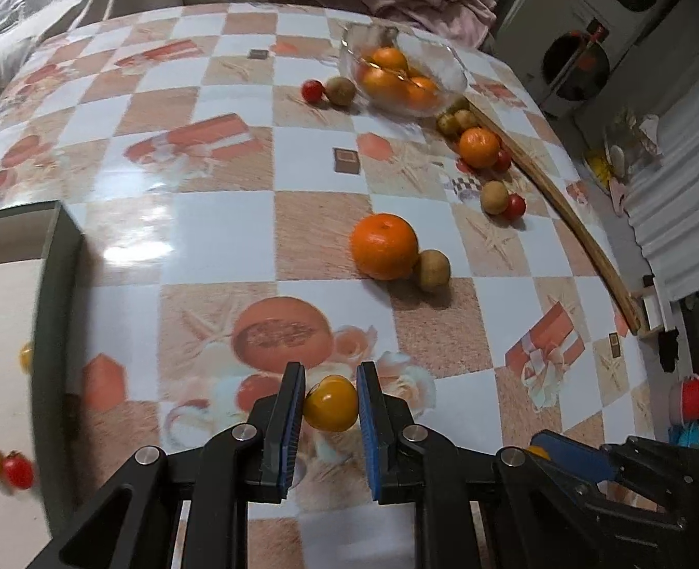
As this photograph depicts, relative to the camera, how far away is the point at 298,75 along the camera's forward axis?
25.6 centimetres

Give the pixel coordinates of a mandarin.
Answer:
(383, 245)

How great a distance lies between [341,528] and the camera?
131 millimetres

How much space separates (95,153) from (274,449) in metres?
0.25

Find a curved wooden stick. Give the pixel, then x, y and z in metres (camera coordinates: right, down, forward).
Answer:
(556, 199), at (0.213, -0.086, 0.270)

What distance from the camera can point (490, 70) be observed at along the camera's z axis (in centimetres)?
38.2

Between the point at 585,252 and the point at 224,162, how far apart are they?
0.35 meters

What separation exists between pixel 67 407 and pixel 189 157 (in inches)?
7.06

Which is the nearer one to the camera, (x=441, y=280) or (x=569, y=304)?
(x=441, y=280)

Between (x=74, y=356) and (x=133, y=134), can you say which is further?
(x=133, y=134)

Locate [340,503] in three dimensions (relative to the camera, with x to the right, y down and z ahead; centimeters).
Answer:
(-0.3, 11.2, 13.7)

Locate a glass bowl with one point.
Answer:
(452, 72)

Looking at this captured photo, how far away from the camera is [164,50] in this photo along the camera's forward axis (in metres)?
0.24

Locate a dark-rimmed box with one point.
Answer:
(60, 298)

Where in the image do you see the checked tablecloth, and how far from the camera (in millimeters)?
(224, 225), 179 millimeters

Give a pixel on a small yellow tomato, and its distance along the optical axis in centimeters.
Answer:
(330, 404), 11.2 centimeters

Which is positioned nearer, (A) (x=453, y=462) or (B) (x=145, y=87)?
(A) (x=453, y=462)

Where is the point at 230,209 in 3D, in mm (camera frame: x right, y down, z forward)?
(-73, -47, 184)

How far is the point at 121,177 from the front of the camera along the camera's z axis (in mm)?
171

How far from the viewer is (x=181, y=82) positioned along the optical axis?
0.719ft

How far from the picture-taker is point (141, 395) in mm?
131

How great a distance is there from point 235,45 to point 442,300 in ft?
1.08

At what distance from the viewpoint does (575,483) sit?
0.05m
